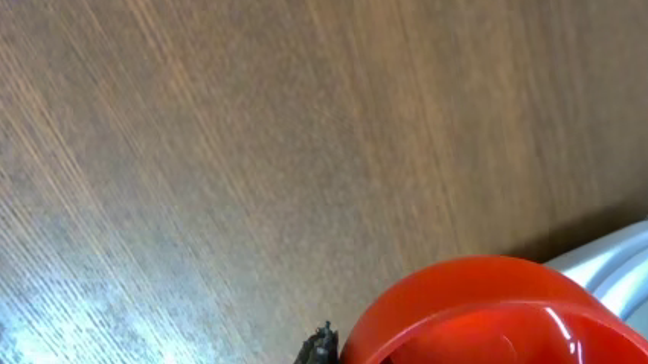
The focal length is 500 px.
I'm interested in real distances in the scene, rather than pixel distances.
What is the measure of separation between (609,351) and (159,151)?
198 mm

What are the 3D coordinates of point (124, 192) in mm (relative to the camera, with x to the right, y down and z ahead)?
(-93, 5, 237)

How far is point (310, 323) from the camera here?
29.3 cm

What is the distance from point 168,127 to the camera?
230mm

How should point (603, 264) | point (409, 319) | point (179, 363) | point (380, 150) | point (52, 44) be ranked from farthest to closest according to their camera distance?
point (603, 264) > point (179, 363) > point (380, 150) > point (52, 44) > point (409, 319)

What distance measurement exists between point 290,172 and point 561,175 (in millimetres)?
170

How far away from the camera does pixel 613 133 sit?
0.971 ft

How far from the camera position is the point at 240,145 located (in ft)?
0.79

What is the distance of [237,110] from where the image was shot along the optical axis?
0.23 metres

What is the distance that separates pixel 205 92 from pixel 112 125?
43 millimetres

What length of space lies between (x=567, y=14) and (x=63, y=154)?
0.848 ft

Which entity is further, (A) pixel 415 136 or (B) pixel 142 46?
(A) pixel 415 136

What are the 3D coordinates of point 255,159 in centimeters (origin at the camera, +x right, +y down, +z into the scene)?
(-3.3, -1.1, 24.6)

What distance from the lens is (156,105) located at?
0.23 meters

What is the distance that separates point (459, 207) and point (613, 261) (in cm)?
11.2

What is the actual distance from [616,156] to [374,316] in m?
0.28

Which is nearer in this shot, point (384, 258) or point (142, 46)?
point (142, 46)

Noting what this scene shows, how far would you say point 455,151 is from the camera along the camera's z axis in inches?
10.72

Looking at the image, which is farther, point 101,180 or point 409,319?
point 101,180

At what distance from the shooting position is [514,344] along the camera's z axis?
101mm

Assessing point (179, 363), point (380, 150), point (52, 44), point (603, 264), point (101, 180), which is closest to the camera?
point (52, 44)

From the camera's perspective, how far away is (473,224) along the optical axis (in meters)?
0.29

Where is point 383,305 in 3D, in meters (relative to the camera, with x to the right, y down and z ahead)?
(0.011, 0.022, 0.088)
